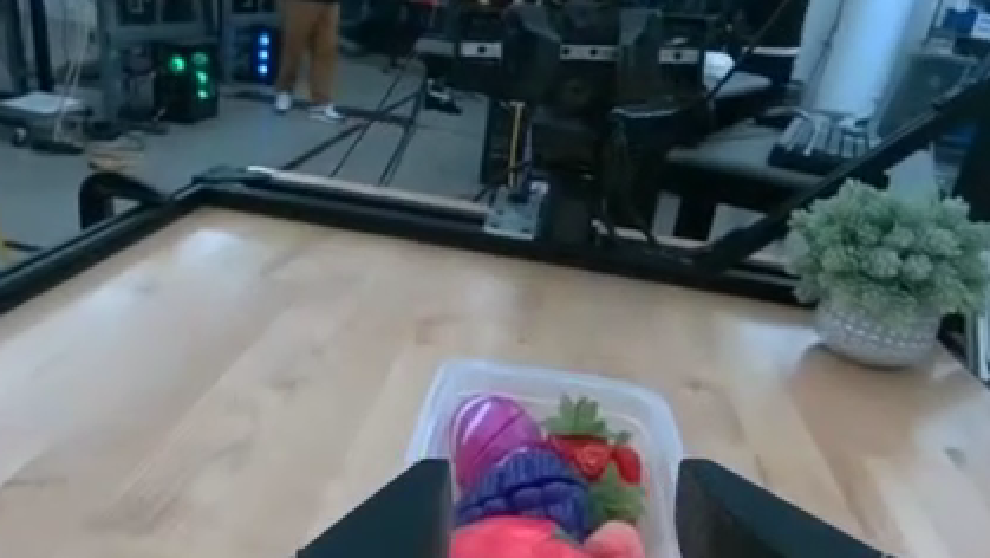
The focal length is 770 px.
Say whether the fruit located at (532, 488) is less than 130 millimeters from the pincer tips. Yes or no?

no

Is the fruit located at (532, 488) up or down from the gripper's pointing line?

down

